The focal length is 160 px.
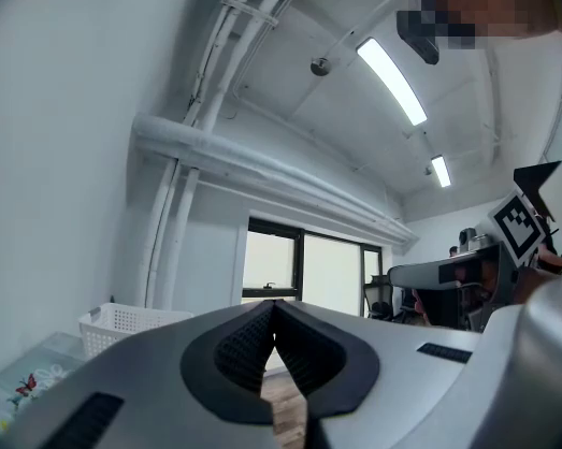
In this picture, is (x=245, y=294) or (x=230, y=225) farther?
(x=245, y=294)

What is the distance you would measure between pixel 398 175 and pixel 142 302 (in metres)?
4.71

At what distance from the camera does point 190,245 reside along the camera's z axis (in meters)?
1.30

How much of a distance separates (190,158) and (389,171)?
3.81m

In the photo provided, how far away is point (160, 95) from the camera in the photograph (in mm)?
946

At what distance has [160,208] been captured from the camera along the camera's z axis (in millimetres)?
1036

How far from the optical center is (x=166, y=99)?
1.09 m

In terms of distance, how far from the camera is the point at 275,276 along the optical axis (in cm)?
209.3

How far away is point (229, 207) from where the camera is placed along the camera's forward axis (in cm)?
158.3

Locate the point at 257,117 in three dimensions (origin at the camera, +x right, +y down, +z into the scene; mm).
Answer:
(-299, -1398, 1864)

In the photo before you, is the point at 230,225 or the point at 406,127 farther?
the point at 406,127

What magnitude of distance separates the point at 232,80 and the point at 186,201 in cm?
149.6

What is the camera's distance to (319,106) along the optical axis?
1966 mm

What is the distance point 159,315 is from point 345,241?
9.872ft

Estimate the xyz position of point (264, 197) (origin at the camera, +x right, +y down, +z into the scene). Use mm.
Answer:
(-185, -317, 1845)

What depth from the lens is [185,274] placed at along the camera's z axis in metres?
1.23

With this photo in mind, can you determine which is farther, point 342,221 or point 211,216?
point 342,221

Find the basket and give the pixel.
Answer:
(130,321)
